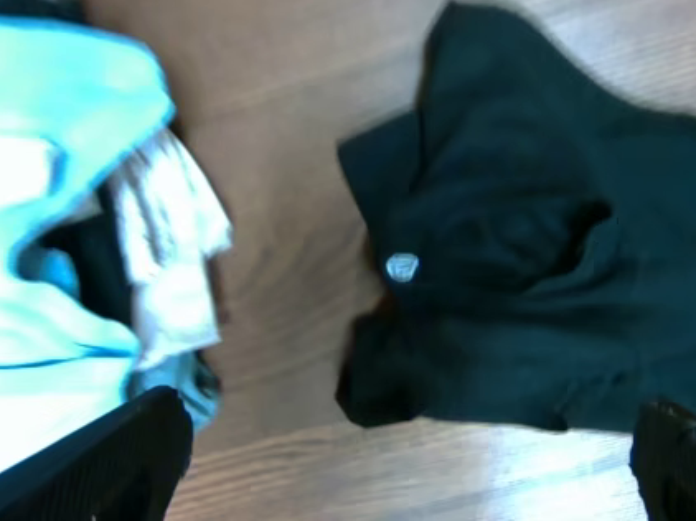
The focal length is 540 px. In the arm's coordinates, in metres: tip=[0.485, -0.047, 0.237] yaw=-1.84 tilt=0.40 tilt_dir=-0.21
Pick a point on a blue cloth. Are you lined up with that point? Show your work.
Blue cloth: pixel (22, 99)
Going straight down, the gripper lands at: (419, 262)
Error right in the picture ≈ -0.169 m
Error up in the picture ≈ 0.078 m
Picture right, in the arm's axes = (cos(yaw), sin(yaw)) = (cos(-1.84), sin(-1.84)) = (-0.266, -0.964)
Picture up, in the arm's axes = (-sin(yaw), cos(yaw)) = (0.964, -0.266)
Move = error right × picture right + error up × picture up = -0.169 × (-0.266, -0.964) + 0.078 × (0.964, -0.266) = (0.120, 0.142) m
Target = tip + move = (0.485, -0.047) + (0.120, 0.142) = (0.605, 0.095) m
Distance to move = √(0.120² + 0.142²) = 0.186 m
Lined up (within 0.02 m)? 0.186 ≥ 0.02, so no
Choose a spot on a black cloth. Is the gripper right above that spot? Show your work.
Black cloth: pixel (681, 258)
Going straight down, the gripper lands at: (419, 262)
Error right in the picture ≈ 0.158 m
Error up in the picture ≈ 0.004 m
Picture right, in the arm's axes = (cos(yaw), sin(yaw)) = (cos(-1.84), sin(-1.84)) = (-0.266, -0.964)
Picture up, in the arm's axes = (-sin(yaw), cos(yaw)) = (0.964, -0.266)
Move = error right × picture right + error up × picture up = 0.158 × (-0.266, -0.964) + 0.004 × (0.964, -0.266) = (-0.038, -0.153) m
Target = tip + move = (0.485, -0.047) + (-0.038, -0.153) = (0.447, -0.200) m
Distance to move = √((-0.038)² + (-0.153)²) = 0.158 m
Lined up (within 0.02 m)? 0.158 ≥ 0.02, so no
